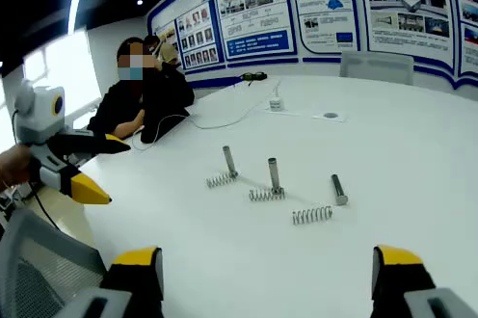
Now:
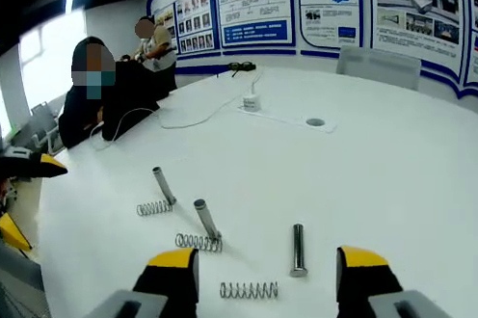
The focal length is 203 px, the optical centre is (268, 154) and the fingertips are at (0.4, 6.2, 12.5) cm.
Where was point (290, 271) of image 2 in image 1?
[336, 200]
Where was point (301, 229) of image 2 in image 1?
[336, 177]
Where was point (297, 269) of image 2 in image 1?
[340, 197]
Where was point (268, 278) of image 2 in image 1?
[323, 205]
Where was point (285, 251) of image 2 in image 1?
[329, 191]
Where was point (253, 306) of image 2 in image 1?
[316, 224]
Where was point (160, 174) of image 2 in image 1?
[227, 152]
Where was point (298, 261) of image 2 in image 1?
[340, 193]
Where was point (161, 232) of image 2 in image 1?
[232, 194]
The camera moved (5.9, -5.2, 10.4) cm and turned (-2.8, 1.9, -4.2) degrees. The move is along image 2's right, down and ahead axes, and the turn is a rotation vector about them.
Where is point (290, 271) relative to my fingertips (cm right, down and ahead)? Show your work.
Match in image 1: (336, 200)
Lens distortion: too large to triangulate
Depth ≈ 16.2 cm
Right of the camera ≈ 2.0 cm
Down from the camera ≈ 10.6 cm
From the fingertips = (right, down, depth) - fingertips = (2.0, 10.6, 16.2) - (0.4, 6.2, 12.5) = (1.6, 4.4, 3.7) cm
Would the fingertips close on that exact spot? no
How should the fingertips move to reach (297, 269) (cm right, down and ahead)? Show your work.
Match in image 1: (340, 197)
Lens distortion: too large to triangulate
Depth ≈ 15.9 cm
Right of the camera ≈ 2.6 cm
Down from the camera ≈ 10.2 cm
From the fingertips = (right, down, depth) - fingertips = (2.6, 10.2, 15.9) - (0.4, 6.2, 12.5) = (2.2, 4.0, 3.4) cm
Would the fingertips close on that exact spot? no
